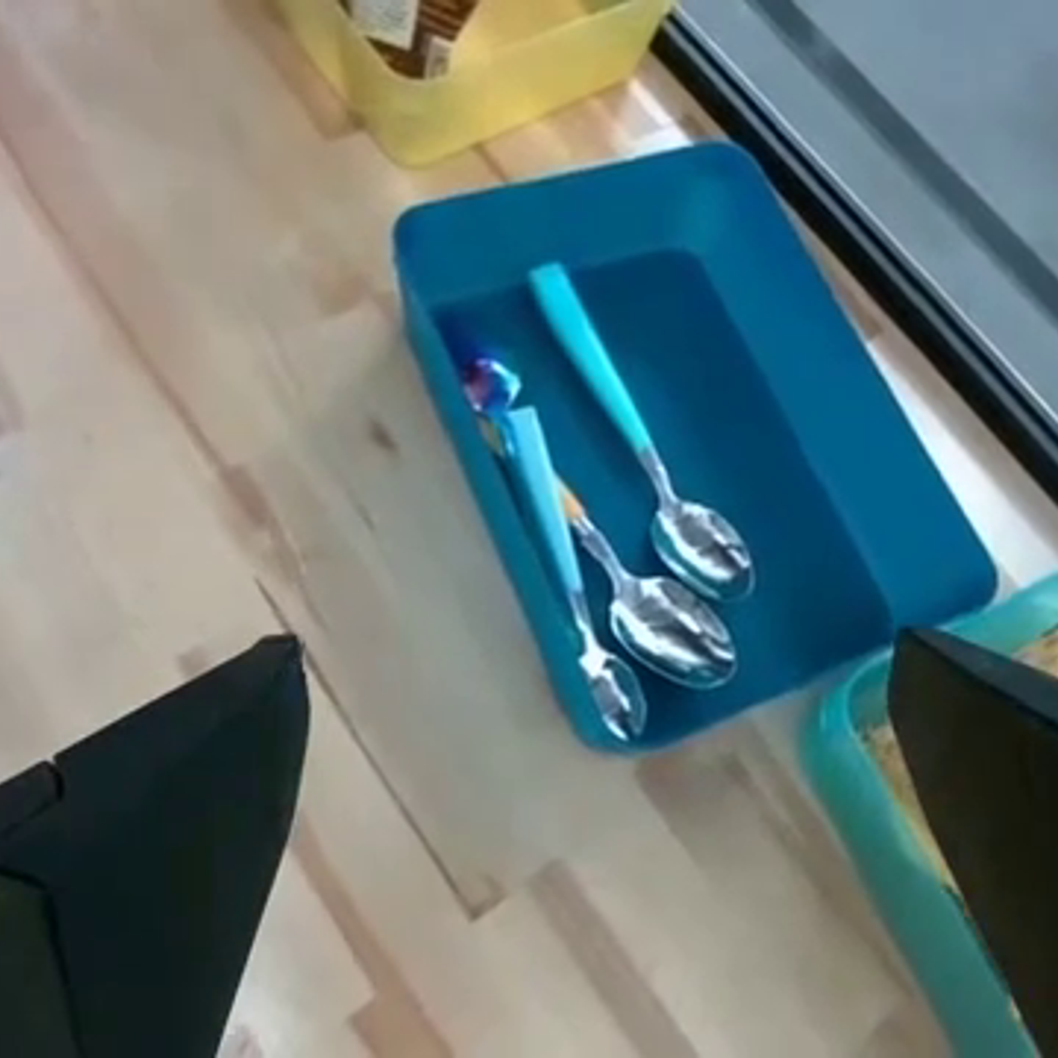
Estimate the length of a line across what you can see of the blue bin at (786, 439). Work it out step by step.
Actual size ≈ 25.9 cm
Edge pixels: (574, 174), (799, 685)
Size in the image = √((799 − 574)² + (685 − 174)²) = 558 px
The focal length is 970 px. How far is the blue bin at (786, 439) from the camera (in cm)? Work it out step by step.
Distance = focal length × actual size ÷ size in the image = 970 × 25.9 ÷ 558 = 45.0 cm
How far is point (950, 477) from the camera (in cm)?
49.2
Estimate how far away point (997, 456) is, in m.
0.501
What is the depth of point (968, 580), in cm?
40.9
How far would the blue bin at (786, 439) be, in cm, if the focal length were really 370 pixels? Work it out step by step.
Distance = focal length × actual size ÷ size in the image = 370 × 25.9 ÷ 558 = 17.2 cm
